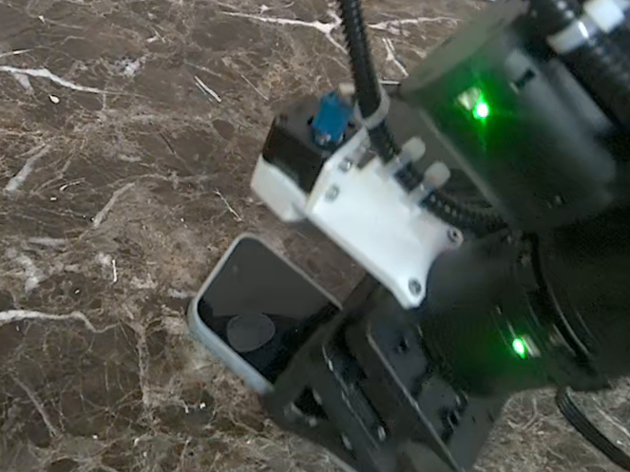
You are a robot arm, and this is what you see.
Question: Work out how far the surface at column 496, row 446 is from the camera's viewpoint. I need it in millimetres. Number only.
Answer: 426

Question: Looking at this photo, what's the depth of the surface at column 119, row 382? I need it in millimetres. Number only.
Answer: 319

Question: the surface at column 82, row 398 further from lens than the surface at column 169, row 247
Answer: No.

